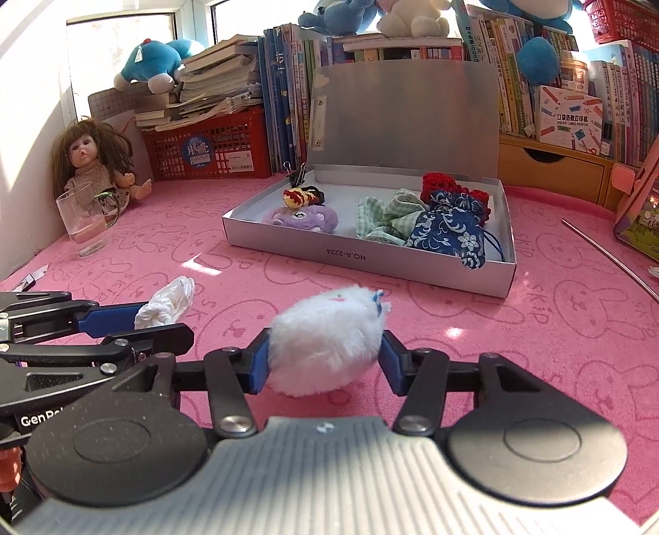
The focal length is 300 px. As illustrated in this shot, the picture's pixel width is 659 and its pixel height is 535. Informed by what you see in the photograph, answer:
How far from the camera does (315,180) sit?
49.5cm

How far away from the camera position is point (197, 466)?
0.042 meters

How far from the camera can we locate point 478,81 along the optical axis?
1.181 feet

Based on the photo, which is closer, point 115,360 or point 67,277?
point 115,360

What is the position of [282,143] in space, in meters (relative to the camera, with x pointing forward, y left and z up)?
(0.551, 0.082, 0.226)

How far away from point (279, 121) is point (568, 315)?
53.8 cm

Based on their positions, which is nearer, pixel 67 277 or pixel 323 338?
pixel 323 338

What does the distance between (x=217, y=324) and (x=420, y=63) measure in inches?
18.20

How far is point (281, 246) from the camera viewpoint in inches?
12.02

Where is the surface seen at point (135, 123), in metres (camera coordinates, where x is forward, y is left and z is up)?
(0.619, 0.489, 0.356)

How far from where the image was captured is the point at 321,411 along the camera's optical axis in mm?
164

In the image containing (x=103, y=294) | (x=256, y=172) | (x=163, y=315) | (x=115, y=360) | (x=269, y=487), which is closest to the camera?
(x=269, y=487)

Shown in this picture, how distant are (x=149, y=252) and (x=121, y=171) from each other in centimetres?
30.7

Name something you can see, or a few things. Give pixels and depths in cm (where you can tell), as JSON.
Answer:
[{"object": "white plush toy", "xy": [328, 340], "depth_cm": 11.6}, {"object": "silver box", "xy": [371, 264], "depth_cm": 26.6}, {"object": "glass cup", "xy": [85, 220]}]

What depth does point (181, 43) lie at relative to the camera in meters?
0.563

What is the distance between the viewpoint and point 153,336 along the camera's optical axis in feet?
0.430

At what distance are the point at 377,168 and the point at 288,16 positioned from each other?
545 millimetres

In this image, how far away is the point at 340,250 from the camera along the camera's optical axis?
0.894ft
